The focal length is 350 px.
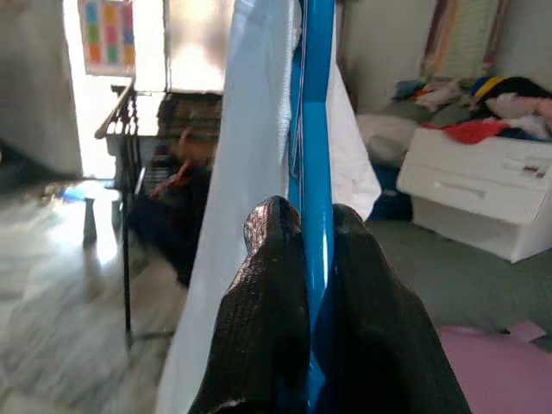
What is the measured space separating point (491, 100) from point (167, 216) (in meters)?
1.053

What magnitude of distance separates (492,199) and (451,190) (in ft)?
0.325

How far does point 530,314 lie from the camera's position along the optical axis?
862mm

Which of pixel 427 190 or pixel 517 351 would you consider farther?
pixel 427 190

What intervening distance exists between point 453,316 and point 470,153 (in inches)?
16.44

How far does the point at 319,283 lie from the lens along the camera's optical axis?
70 mm

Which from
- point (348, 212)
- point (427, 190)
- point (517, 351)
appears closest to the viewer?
point (348, 212)

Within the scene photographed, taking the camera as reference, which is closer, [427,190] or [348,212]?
[348,212]

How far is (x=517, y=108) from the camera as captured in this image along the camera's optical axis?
1027 millimetres

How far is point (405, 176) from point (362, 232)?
1.022 meters

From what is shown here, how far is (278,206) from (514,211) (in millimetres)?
926

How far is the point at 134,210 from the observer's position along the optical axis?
80.8 cm

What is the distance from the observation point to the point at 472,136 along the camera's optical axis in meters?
0.915

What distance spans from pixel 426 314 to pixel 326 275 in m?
0.019

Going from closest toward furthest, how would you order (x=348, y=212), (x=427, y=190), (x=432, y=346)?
(x=432, y=346) → (x=348, y=212) → (x=427, y=190)

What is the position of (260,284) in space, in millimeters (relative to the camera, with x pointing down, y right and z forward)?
(14, -3, 63)

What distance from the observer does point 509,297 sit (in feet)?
2.818

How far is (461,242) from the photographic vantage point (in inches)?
38.17

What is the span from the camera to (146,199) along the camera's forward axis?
81.4 centimetres

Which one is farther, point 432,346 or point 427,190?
point 427,190

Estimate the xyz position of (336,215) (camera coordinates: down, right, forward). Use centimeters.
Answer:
(0.3, 1.5, 8.6)

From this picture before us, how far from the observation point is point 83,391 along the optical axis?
3.586 ft

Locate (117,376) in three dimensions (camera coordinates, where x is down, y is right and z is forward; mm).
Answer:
(573, -527, 1155)
